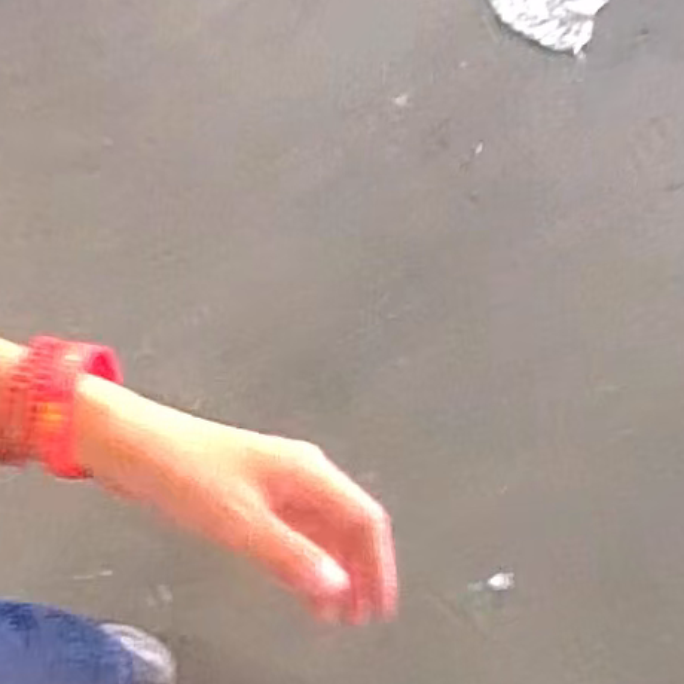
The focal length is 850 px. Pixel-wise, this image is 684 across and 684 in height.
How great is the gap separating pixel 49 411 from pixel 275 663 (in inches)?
36.00

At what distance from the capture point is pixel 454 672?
113.4 cm

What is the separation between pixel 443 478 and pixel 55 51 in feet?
3.32

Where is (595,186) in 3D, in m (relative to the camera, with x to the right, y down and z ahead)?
(0.426, -0.261, 1.408)

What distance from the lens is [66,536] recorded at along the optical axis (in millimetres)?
1223

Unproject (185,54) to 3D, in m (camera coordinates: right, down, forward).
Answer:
(-0.283, -0.522, 1.538)

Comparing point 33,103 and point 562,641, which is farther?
point 33,103

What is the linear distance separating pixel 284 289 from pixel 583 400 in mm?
501

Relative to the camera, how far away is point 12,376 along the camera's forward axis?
1.104 ft

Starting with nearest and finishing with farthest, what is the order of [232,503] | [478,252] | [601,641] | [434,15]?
1. [232,503]
2. [601,641]
3. [478,252]
4. [434,15]

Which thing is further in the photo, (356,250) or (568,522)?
(356,250)

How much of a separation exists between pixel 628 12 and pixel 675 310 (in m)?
0.55

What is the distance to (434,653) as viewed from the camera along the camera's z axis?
1142 millimetres

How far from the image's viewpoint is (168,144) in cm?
149.5

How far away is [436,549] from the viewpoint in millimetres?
1192

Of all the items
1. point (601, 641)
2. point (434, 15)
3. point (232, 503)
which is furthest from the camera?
point (434, 15)

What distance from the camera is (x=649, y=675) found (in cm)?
111.6

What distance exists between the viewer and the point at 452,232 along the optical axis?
1.40m

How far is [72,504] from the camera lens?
124.7cm

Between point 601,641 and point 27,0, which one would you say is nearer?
point 601,641

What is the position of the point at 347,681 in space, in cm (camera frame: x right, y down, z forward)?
(0.8, 44.6, 114.2)

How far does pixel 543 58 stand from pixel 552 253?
370 mm

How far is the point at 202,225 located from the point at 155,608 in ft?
2.05
